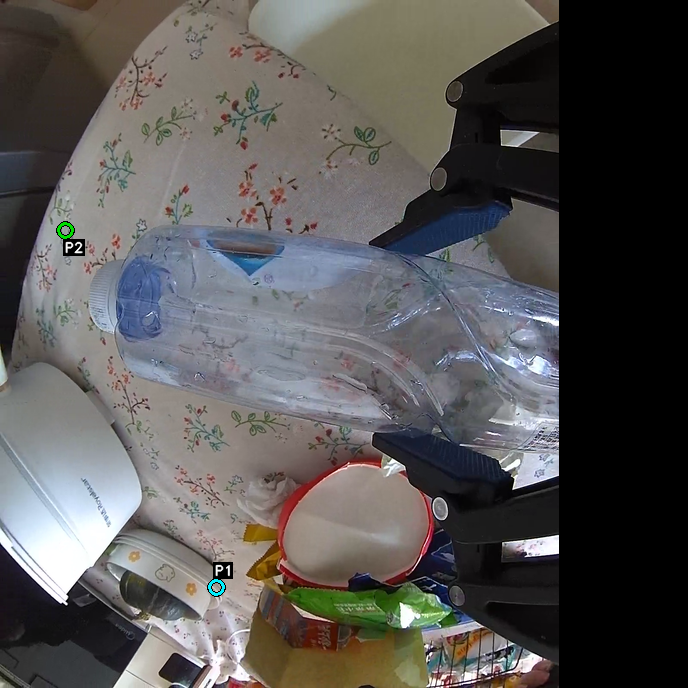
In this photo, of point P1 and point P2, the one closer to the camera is point P2.
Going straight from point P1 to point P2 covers forty-five centimetres.
